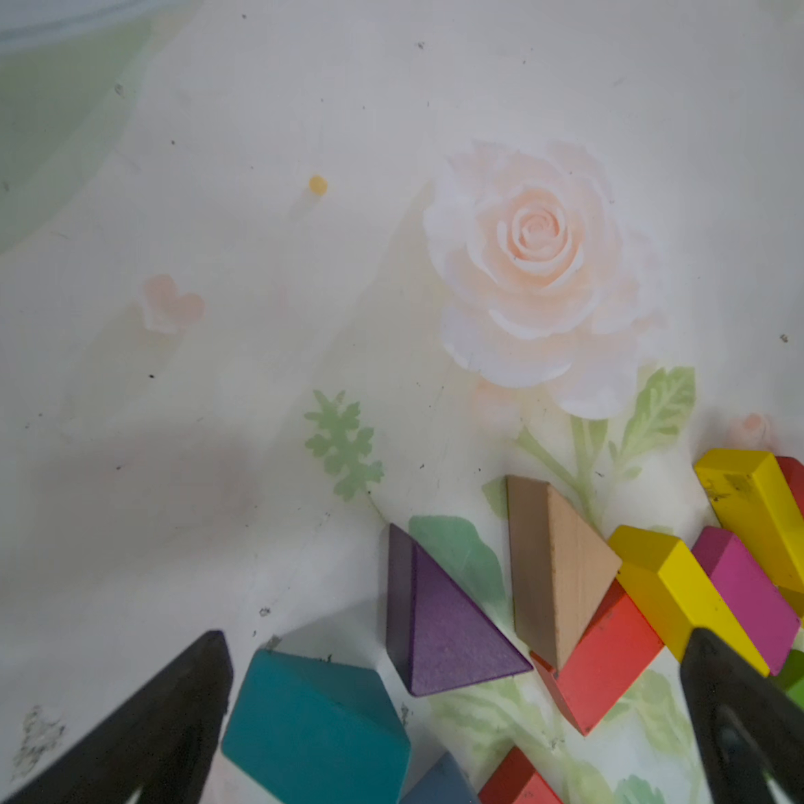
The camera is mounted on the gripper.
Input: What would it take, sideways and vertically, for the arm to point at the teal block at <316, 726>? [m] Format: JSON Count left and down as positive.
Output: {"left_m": 0.041, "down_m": 0.046}
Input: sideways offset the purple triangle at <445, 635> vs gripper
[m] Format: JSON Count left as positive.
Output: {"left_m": 0.005}
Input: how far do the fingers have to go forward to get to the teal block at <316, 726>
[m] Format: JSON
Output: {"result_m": 0.014}
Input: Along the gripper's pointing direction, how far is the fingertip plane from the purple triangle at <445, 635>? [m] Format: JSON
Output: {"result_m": 0.029}
